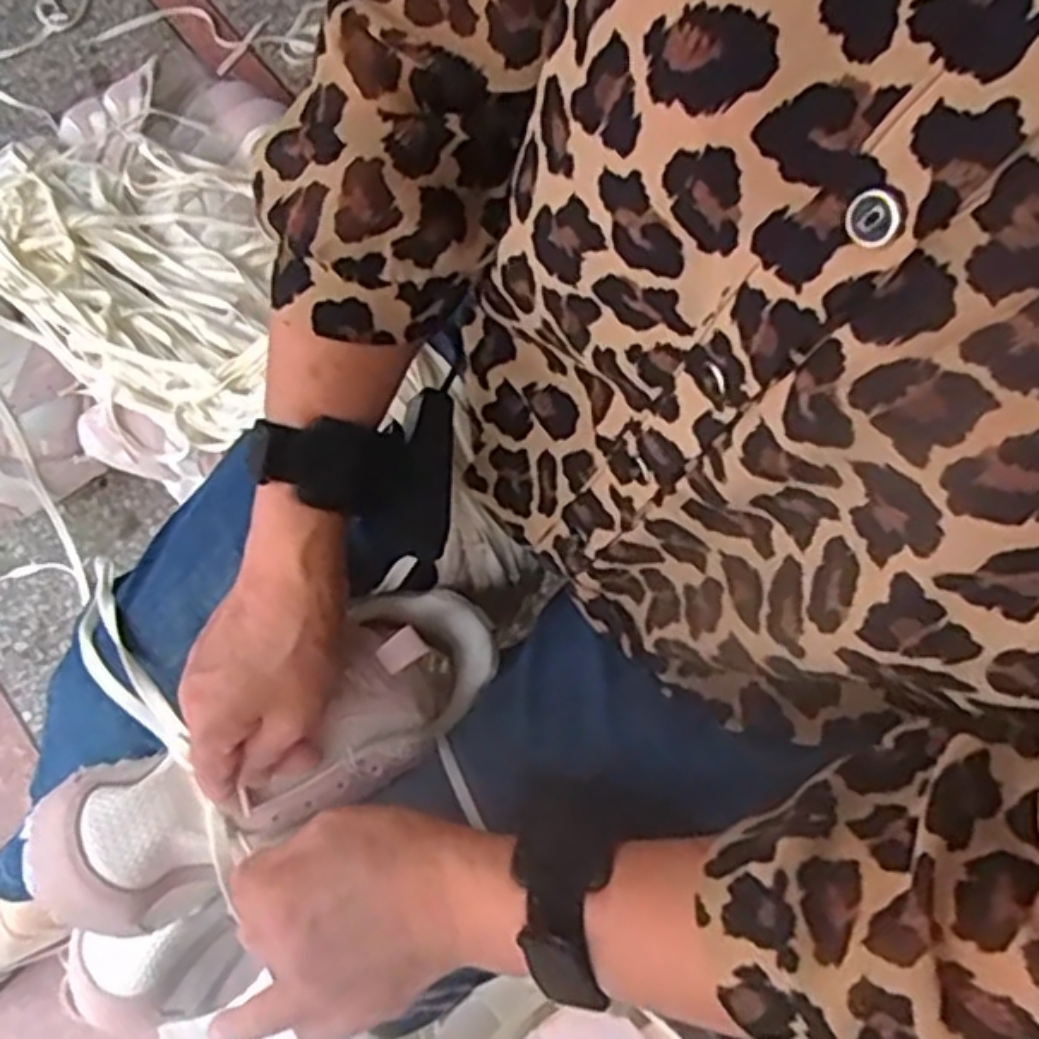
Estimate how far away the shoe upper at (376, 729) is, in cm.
48.3
